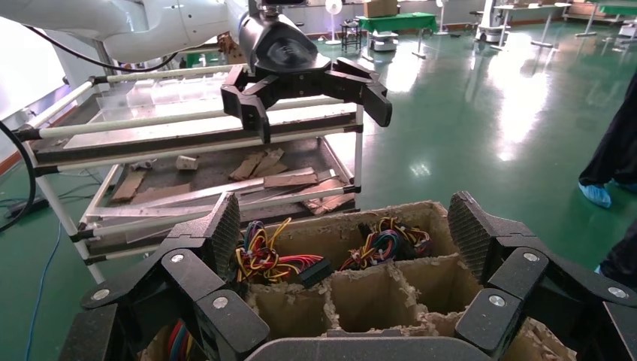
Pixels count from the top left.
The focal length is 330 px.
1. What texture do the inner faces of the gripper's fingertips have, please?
Ridged and bumpy
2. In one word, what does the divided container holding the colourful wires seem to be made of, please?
Cardboard
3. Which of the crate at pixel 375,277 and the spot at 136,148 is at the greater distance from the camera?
The spot at 136,148.
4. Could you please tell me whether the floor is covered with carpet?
No, the floor is smooth, shiny and green.
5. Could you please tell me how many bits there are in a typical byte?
Eight bits
